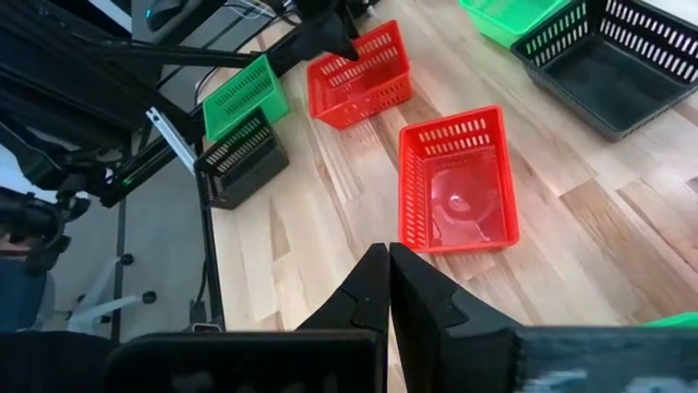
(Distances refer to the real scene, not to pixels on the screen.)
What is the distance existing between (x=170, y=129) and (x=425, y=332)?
2.261ft

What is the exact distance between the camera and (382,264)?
8.7 cm

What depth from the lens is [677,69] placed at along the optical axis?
340 millimetres

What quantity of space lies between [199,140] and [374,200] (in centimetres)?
44.1

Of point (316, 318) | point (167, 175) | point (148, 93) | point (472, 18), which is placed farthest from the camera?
point (167, 175)

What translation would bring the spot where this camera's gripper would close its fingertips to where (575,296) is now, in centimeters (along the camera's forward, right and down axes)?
(20.8, 19.1, 7.3)

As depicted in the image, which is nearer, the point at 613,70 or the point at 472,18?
the point at 613,70

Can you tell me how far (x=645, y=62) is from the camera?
36.6cm

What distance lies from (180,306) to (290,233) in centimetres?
149.2

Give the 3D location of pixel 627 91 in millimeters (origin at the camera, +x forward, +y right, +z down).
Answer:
(365, 287, -110)

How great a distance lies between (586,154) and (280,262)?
391mm

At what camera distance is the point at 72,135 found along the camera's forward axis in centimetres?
252.3

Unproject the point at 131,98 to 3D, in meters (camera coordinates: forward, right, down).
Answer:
(0.611, -0.391, -0.171)

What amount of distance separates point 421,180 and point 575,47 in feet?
0.782

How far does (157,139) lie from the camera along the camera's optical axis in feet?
2.467

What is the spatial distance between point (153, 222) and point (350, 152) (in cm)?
200.2

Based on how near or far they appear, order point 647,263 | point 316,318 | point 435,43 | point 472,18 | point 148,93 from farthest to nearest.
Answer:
point 148,93, point 435,43, point 472,18, point 647,263, point 316,318

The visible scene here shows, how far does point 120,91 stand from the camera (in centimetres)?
59.4

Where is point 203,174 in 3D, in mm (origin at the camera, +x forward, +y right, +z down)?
(590, -255, -37)

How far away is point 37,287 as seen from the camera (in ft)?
4.902

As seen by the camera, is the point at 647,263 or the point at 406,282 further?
the point at 647,263

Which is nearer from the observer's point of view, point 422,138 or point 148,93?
point 422,138

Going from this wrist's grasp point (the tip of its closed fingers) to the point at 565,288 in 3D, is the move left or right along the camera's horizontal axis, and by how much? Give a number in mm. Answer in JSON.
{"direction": "right", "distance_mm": 185}

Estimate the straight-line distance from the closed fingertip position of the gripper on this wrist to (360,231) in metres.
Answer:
0.344

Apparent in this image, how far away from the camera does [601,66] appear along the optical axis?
15.33 inches

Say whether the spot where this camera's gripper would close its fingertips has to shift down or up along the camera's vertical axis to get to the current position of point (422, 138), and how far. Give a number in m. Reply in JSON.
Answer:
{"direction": "up", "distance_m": 0.087}

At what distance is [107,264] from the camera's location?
2119 millimetres
